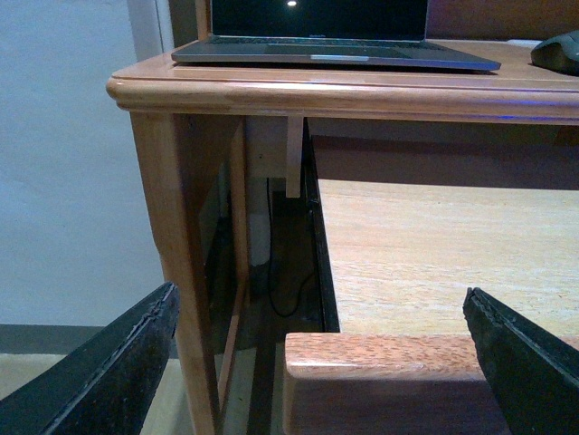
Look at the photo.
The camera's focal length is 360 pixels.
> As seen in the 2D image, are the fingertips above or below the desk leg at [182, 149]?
below
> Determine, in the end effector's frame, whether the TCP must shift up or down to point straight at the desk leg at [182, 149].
down
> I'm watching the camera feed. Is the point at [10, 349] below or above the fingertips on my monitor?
below
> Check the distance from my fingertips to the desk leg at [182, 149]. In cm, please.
25.7 centimetres
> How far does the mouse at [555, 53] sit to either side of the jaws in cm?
right 25.5 centimetres
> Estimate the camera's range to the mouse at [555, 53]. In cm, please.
35.3 centimetres
